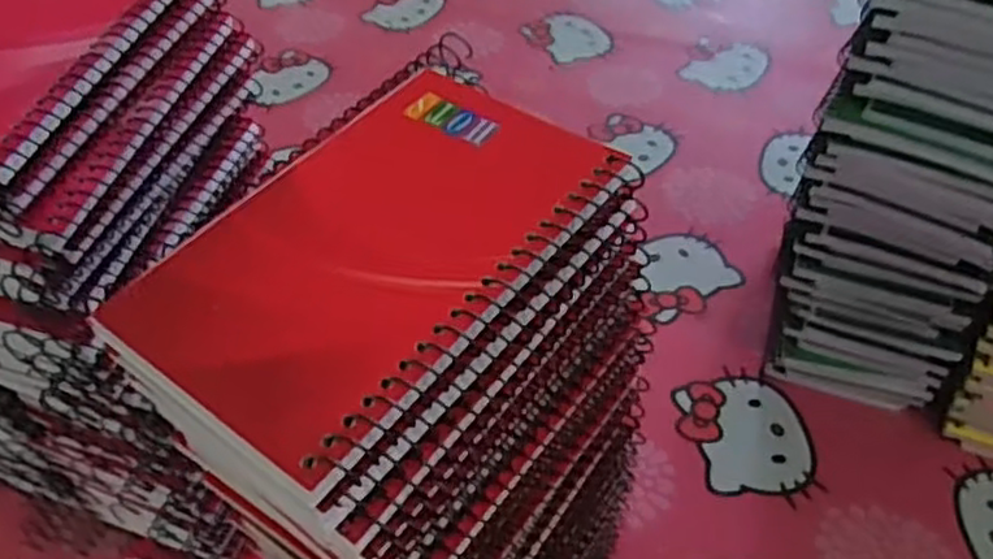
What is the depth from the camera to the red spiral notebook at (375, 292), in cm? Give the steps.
Edge pixels: (220, 436), (543, 120)
Real span across the view ~ 12.4 cm
Span in pixels = sqrt((543 - 220)**2 + (436 - 120)**2) = 452 px
Focal length ~ 870 px
Distance = focal length * real span / span in pixels = 870 * 12.4 / 452 = 23.9 cm
